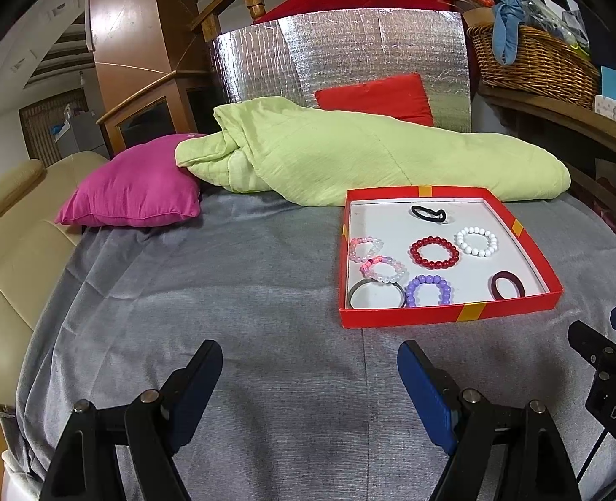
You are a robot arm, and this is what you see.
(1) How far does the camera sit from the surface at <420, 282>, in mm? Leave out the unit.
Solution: 272
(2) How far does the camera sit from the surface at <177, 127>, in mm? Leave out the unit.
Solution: 787
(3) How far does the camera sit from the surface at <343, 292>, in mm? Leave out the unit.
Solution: 272
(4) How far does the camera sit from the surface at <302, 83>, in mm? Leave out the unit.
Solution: 859
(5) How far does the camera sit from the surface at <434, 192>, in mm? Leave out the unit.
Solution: 412
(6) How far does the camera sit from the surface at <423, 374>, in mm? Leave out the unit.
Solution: 82
